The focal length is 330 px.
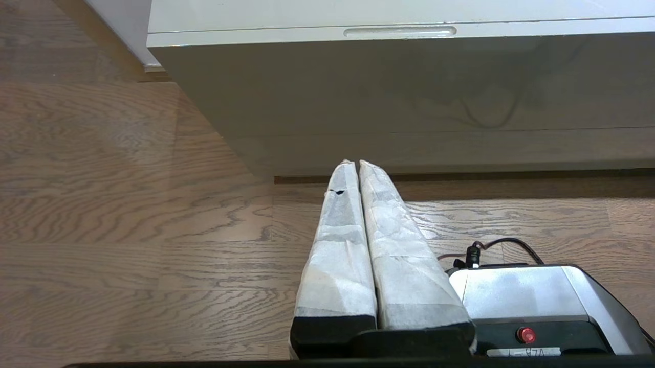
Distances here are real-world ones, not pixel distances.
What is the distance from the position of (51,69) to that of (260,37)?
1.12m

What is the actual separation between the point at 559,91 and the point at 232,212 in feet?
2.61

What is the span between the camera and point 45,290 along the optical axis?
3.010 ft

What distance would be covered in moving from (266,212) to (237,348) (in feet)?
1.20

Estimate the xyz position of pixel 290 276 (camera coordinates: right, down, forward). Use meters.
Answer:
(-0.091, 0.235, 0.900)

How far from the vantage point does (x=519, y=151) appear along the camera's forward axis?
2.293ft

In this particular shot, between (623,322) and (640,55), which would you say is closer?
(640,55)

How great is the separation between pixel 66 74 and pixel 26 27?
26.0 centimetres

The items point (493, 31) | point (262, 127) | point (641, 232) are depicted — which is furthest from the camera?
point (641, 232)

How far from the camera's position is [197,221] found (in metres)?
0.95

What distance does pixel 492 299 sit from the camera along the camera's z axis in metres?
0.62

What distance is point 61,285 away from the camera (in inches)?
36.21

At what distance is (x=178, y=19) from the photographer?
375 mm

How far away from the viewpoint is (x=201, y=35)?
0.37m

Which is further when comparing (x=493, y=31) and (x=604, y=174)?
(x=604, y=174)

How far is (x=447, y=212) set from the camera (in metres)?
0.93

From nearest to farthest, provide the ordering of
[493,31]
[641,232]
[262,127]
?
[493,31] < [262,127] < [641,232]

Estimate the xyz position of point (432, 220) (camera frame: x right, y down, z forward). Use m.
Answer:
(0.300, 0.084, 0.924)

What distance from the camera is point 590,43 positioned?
0.37 meters

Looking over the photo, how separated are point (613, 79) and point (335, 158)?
18.93 inches

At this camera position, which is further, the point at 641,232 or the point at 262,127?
the point at 641,232

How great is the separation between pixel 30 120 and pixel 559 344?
151.6cm

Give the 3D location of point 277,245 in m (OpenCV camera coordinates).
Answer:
(-0.130, 0.154, 0.923)
